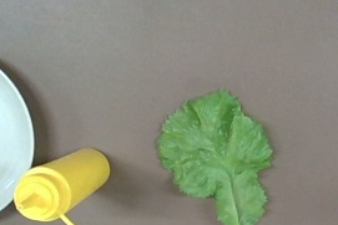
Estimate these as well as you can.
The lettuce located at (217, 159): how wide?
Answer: approximately 0.145 m
